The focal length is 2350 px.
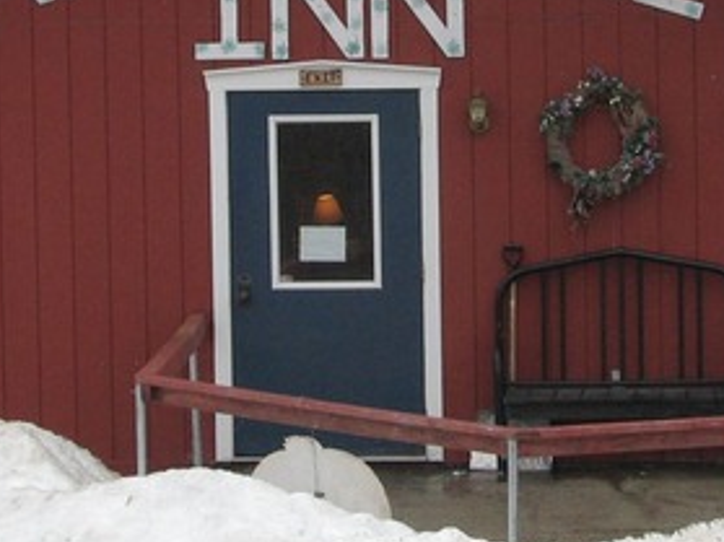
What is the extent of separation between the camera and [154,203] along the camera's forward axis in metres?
12.7

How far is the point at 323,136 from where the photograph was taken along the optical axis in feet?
41.5

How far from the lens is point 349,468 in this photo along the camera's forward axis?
1053 cm

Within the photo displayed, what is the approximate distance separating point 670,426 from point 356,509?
148cm

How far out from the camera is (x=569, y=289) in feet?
41.5

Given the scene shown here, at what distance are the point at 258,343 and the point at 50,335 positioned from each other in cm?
113

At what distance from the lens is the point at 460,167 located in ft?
41.4

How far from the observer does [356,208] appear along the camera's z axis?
12.7m

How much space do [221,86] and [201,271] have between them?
3.29 ft

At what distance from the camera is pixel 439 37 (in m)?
12.5

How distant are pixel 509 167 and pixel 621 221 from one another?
2.18 ft

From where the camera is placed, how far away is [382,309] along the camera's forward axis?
12712mm

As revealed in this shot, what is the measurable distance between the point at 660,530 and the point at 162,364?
2.47 m

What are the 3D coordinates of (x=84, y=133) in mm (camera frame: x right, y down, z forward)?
(-1504, -745, 12715)

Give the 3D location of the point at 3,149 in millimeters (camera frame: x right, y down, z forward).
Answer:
(-1943, -662, 12739)

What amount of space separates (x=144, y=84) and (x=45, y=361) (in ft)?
5.26

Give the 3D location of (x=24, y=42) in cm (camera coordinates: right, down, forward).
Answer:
(-183, -123, 1268)

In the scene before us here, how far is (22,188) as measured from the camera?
12.8 m
